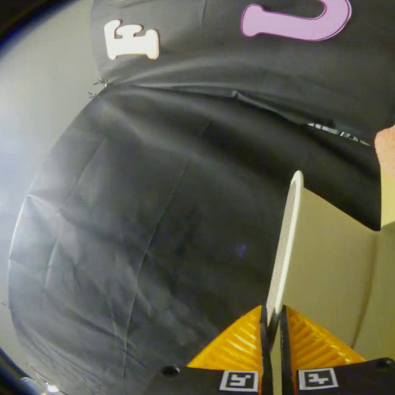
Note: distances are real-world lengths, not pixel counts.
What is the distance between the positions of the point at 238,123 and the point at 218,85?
0.24 metres

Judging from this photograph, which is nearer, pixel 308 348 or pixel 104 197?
pixel 308 348

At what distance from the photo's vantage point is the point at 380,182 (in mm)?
612

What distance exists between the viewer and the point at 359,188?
0.63m

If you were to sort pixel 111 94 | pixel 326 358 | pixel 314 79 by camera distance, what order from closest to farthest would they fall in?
1. pixel 326 358
2. pixel 314 79
3. pixel 111 94

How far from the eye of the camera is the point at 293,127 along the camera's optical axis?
0.75 meters

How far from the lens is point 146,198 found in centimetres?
69.6

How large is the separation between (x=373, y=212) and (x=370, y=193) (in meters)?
0.08

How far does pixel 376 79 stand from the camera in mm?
457

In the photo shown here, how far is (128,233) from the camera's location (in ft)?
2.14

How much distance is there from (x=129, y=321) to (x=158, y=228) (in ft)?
1.04

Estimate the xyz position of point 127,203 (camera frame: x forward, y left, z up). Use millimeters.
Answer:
(698, 226, -17)

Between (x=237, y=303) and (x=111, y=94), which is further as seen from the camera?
(x=111, y=94)

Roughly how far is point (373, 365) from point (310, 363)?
0.091 ft

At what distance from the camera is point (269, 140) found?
0.74 meters

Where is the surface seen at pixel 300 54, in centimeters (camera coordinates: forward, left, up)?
(54.1, -27.2, 55.2)

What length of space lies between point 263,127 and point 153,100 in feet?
1.71

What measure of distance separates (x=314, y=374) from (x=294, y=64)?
2.773ft

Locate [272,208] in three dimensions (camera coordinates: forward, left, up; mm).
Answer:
(628, -219, -36)

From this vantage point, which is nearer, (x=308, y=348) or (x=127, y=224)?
(x=308, y=348)

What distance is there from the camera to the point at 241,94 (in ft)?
2.69

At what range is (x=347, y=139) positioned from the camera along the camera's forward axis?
2.292 ft

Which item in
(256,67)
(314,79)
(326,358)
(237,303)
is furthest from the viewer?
(256,67)
